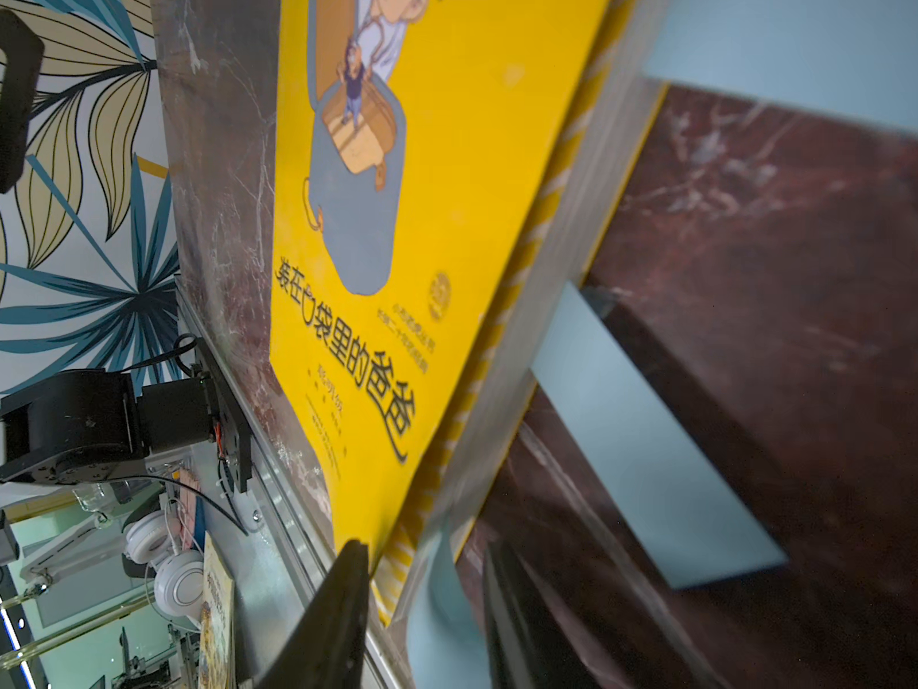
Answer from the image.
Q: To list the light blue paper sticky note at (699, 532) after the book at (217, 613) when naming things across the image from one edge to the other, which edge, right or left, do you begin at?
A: left
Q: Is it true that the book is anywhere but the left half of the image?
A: no
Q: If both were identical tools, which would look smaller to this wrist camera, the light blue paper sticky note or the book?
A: the book
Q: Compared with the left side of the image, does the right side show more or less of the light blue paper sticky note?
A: more
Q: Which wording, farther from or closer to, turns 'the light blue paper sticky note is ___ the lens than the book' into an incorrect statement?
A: farther from
